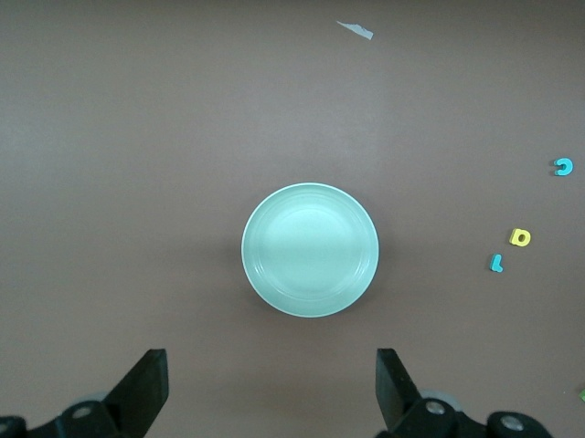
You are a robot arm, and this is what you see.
The actual distance between the spot at pixel <311, 351> and the spot at pixel <159, 96> is close to 45 cm.
From where the picture was taken, the green plate seen at <310, 249> is about 53 cm away.
The range from the camera to the spot at pixel <130, 284> is 55 cm.
The spot at pixel <552, 38> sits 49 cm from the camera.
The scene depth at the spot at pixel <159, 96> is 52 cm.
The vector from the spot at pixel <204, 221> to the green plate seen at <310, 249> has a length of 17 cm.
Seen from the camera, the spot at pixel <404, 277> lies at a depth of 53 cm.
